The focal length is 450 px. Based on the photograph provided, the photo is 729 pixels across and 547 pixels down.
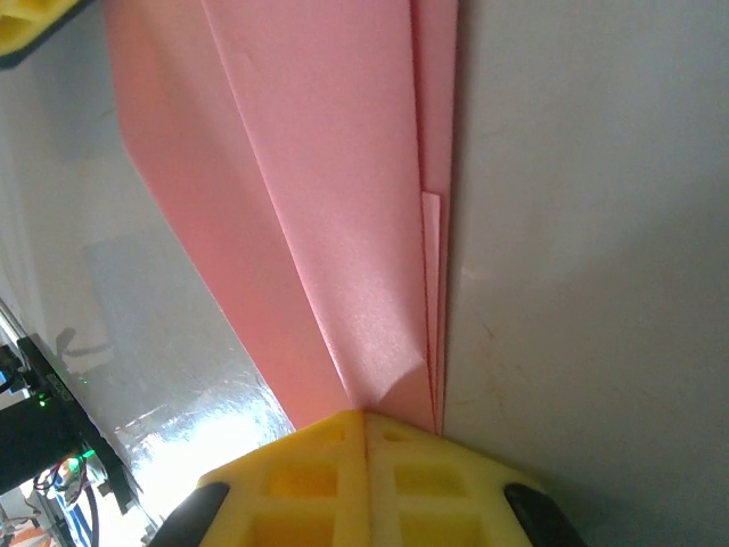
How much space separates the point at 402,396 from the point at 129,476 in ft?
1.06

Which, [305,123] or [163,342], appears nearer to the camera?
[305,123]

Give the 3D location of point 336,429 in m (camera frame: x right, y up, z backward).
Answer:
(-0.005, -0.029, -0.082)

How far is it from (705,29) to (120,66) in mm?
121

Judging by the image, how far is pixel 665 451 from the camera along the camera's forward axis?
0.05m

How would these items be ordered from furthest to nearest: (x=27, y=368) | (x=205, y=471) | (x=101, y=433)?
(x=27, y=368) → (x=101, y=433) → (x=205, y=471)

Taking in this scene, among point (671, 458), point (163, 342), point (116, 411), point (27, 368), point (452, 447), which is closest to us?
point (671, 458)

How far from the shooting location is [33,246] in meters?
0.26

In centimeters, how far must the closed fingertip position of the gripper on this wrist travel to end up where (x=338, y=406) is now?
0.9

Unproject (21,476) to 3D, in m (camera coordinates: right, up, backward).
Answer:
(-0.266, -0.158, -0.345)

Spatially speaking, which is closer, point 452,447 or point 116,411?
point 452,447

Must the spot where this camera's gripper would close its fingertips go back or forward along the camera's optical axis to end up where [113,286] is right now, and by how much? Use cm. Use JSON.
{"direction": "forward", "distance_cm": 8.7}

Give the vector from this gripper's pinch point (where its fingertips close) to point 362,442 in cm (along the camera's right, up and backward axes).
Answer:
(-0.1, 0.5, 1.8)

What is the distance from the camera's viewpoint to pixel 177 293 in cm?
13.9

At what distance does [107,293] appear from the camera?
19.2 cm

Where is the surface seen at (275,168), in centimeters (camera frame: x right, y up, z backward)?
(-1.6, 2.0, -8.3)

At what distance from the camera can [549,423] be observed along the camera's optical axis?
6.3 centimetres

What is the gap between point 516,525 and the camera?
2.16 inches

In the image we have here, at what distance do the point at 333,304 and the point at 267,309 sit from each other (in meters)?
0.03

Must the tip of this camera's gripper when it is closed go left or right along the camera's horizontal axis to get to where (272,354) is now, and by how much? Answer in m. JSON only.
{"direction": "left", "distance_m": 0.023}

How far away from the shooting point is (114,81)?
117 mm

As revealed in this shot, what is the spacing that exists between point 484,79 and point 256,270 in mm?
66

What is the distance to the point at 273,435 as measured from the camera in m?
0.13

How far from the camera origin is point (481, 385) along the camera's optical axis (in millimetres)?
69

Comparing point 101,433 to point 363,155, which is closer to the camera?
point 363,155

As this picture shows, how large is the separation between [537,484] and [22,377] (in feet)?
1.61
